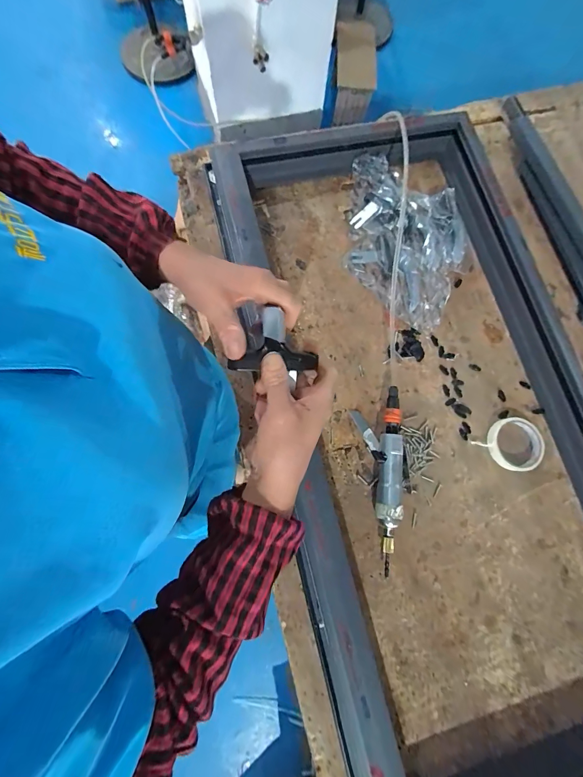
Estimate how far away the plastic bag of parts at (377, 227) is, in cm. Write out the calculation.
Endpoints: (361, 154), (428, 332)
True size ≈ 37.4 cm
Apparent size = √((428 - 361)² + (332 - 154)²) = 190 px
Focal length ≈ 320 px
Distance from the camera = focal length × true size / apparent size = 320 × 37.4 / 190 = 63.0 cm
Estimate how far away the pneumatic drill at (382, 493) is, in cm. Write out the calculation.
Endpoints: (392, 385), (386, 576)
True size ≈ 31.4 cm
Apparent size = √((392 - 386)² + (576 - 385)²) = 191 px
Distance from the camera = focal length × true size / apparent size = 320 × 31.4 / 191 = 52.6 cm
